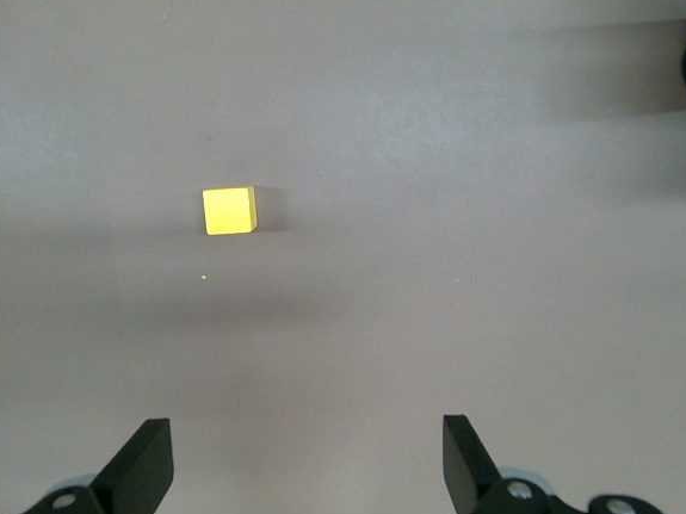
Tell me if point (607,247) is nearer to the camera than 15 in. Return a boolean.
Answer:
False
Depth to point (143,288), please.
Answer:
575 mm
